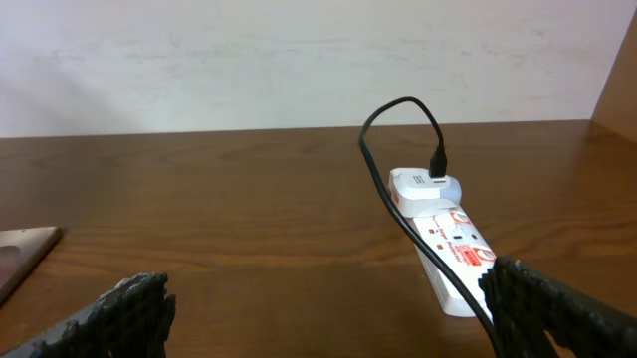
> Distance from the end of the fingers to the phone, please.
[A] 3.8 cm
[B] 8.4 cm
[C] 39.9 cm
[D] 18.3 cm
C
